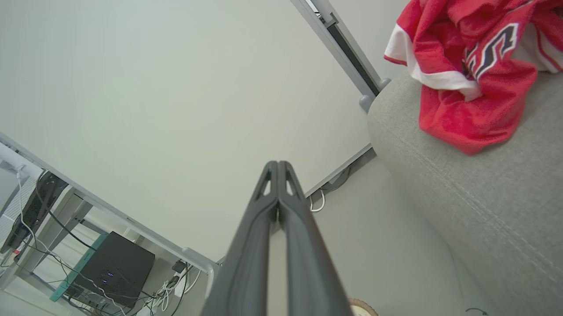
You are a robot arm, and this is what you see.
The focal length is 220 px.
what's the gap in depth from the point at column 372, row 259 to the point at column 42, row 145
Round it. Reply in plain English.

It's 12cm deeper.

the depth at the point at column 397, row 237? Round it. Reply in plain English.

Roughly 58cm from the viewpoint.

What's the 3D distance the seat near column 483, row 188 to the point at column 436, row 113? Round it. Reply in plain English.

I'd say 9cm.

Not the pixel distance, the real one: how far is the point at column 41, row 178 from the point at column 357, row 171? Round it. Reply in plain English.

Approximately 129cm.

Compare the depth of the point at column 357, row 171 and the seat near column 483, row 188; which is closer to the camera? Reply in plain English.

Looks like the seat near column 483, row 188.

